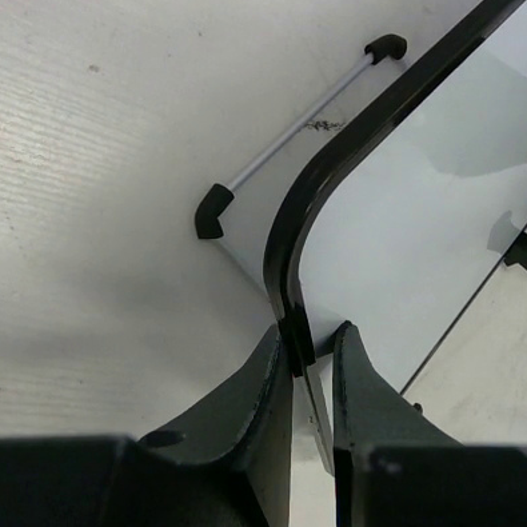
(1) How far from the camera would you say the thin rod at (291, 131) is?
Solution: That's 25.9 centimetres.
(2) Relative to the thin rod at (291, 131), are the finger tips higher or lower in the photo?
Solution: The finger tips are lower in the photo.
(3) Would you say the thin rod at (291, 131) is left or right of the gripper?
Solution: Left, no doubt.
